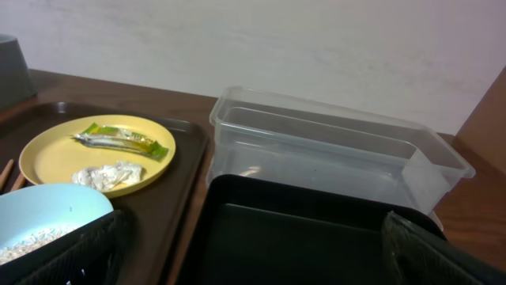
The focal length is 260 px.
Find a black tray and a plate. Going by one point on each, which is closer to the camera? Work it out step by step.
Black tray: at (281, 233), depth ~ 29.8 cm
Plate: at (55, 157), depth ~ 33.6 cm
Depths: 29.8 < 33.6
Closer to the camera: black tray
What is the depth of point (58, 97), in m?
0.491
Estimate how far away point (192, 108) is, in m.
0.545
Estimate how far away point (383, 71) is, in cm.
56.6
